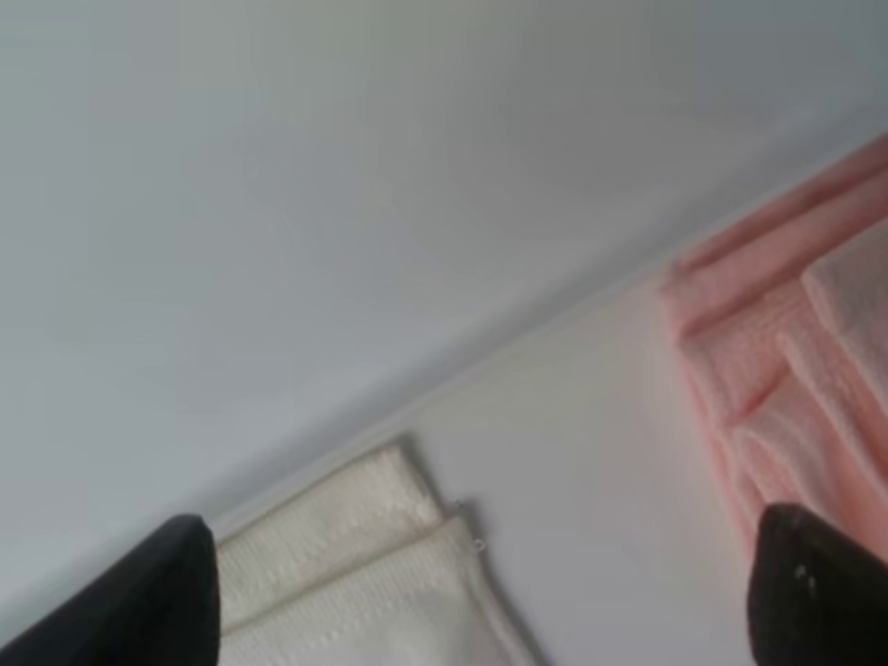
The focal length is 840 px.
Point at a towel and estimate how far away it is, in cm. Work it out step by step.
Position in the image: (368, 509)
Edge pixels: (295, 498), (334, 576)
Size in pixels = sqrt((334 - 295)^2 + (576 - 498)^2) = 87 px
Real size ≈ 2.2 cm
Depth = focal length * real size / size in pixels = 840 * 2.2 / 87 = 21.2 cm
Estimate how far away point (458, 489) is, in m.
0.211
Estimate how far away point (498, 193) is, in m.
0.200
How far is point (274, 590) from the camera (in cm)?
20.8
